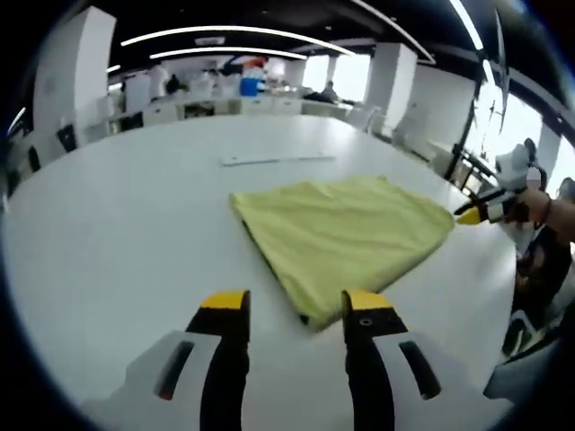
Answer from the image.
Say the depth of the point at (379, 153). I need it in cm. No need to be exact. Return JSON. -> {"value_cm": 62}
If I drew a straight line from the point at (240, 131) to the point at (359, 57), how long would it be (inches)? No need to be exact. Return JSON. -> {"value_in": 223}
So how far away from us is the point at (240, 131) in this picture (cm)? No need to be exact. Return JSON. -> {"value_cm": 59}
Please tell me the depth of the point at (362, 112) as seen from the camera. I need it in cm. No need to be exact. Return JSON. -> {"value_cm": 225}
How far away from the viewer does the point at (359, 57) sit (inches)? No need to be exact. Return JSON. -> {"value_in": 154}
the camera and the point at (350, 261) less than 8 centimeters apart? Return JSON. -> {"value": false}
